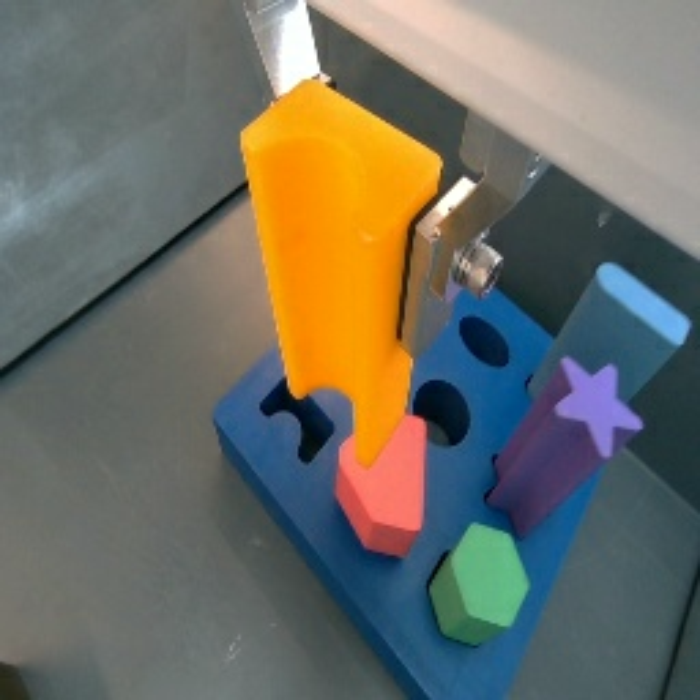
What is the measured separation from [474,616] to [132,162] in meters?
0.410

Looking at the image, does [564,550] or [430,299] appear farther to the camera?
[564,550]

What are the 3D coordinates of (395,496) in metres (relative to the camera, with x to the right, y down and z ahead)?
(0.030, 0.061, 0.237)

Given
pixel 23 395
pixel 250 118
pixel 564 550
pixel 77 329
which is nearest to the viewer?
pixel 564 550

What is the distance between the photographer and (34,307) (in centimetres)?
36.8

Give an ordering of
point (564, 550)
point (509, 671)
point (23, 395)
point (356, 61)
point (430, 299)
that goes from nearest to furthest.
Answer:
point (430, 299) < point (509, 671) < point (564, 550) < point (23, 395) < point (356, 61)

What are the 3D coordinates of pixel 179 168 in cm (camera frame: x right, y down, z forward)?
(-16.7, -14.0, 43.5)

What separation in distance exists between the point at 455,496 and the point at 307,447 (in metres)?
0.122

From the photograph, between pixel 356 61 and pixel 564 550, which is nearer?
pixel 564 550

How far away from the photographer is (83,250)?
389 mm

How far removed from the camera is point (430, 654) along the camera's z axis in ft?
0.819

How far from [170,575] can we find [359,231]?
0.278m

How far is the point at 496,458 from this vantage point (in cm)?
30.7

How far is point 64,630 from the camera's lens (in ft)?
0.939

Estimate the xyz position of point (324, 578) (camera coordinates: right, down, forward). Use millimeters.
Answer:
(-12, 118, 294)

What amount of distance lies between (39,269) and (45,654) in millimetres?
234

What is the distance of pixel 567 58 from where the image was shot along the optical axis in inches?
2.48

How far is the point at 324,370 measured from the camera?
18.1 cm

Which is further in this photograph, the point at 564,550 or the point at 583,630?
the point at 583,630

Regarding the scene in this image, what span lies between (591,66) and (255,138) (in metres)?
0.080

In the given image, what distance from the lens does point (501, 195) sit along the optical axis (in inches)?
3.98

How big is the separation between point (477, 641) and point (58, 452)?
12.79 inches

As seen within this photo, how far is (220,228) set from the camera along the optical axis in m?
0.453
